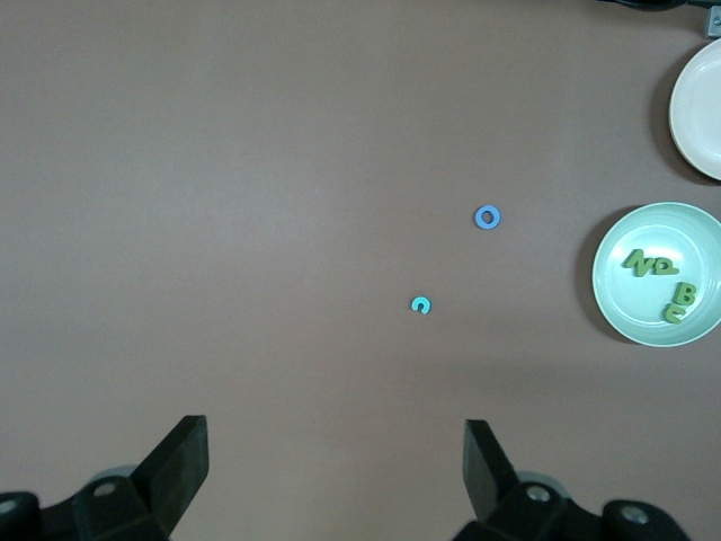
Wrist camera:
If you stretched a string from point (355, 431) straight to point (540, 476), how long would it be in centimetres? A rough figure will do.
Approx. 28 cm.
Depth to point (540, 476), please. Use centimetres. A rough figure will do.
Approx. 63 cm.
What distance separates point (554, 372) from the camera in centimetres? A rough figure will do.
Approx. 63 cm.
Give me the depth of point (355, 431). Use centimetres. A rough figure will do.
Approx. 64 cm.
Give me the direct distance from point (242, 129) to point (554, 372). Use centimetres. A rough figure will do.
Approx. 57 cm.
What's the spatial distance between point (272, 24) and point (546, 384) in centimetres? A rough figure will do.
Approx. 65 cm.
